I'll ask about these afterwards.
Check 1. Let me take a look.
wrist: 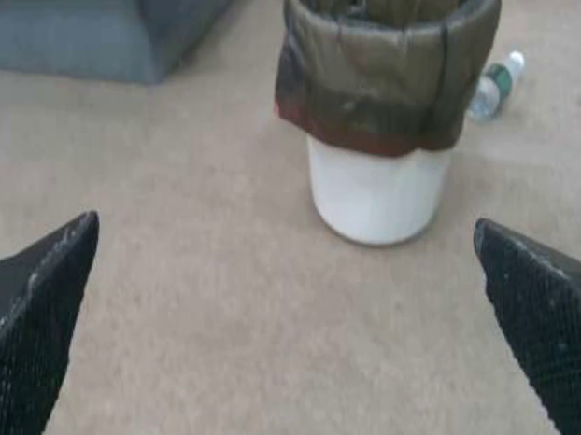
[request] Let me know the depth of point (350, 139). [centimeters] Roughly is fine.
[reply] 59
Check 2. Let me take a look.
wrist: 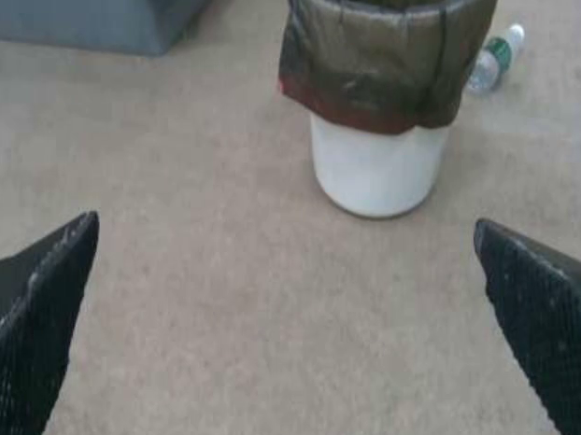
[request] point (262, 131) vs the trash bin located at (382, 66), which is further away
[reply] point (262, 131)
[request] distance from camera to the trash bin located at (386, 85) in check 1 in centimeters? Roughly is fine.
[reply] 55
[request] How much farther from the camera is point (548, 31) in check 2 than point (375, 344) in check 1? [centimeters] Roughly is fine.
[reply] 46
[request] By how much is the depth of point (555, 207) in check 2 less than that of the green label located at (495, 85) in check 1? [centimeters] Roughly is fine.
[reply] 15
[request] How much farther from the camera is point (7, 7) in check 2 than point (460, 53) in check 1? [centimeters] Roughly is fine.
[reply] 56
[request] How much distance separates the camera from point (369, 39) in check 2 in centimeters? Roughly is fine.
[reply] 56
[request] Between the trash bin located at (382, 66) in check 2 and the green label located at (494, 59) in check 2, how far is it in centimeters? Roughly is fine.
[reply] 42
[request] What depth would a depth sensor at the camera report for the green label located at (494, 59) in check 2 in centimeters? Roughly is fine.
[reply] 89
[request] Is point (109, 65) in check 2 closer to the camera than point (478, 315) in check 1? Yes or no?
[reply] no
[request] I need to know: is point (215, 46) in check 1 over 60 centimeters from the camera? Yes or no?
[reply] yes
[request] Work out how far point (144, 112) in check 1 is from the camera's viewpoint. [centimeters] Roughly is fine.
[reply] 98
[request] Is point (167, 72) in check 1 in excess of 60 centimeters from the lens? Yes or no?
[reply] yes
